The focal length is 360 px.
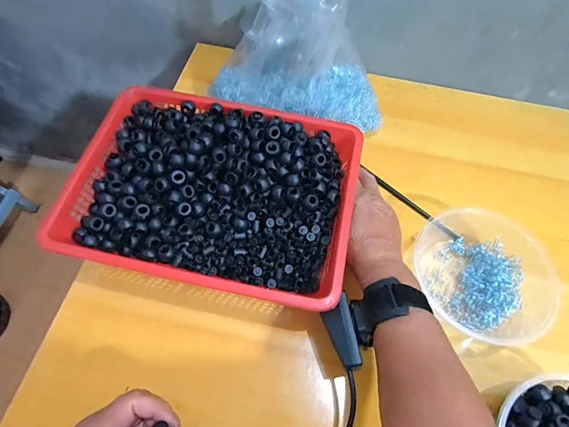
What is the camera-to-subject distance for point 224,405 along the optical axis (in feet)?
1.167

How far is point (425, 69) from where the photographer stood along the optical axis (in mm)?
544

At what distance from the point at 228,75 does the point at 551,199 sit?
454mm

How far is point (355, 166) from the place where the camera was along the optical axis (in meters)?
0.401

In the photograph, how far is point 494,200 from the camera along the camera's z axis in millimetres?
476

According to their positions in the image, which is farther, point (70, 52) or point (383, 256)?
point (70, 52)

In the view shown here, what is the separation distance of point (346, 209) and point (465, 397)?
0.191 m

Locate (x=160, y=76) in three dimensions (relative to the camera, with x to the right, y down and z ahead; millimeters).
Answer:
(-239, -262, 693)

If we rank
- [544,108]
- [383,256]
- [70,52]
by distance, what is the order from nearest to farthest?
[383,256] → [544,108] → [70,52]

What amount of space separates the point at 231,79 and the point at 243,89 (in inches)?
0.94

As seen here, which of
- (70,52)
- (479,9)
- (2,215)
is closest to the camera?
(479,9)

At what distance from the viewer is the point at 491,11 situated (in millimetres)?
455

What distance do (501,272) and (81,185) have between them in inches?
18.49

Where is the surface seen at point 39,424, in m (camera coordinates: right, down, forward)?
(-0.233, 0.200, 0.343)

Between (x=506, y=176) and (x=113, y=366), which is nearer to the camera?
(x=113, y=366)

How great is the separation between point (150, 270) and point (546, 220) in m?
0.475

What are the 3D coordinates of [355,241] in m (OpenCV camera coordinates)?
(0.070, 0.028, 0.359)

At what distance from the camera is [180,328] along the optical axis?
1.266 ft

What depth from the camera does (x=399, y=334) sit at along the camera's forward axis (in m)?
0.287

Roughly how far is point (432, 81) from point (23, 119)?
0.998 meters

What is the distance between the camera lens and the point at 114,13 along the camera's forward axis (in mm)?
606

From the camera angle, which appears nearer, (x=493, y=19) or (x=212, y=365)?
(x=212, y=365)

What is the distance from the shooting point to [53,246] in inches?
13.77
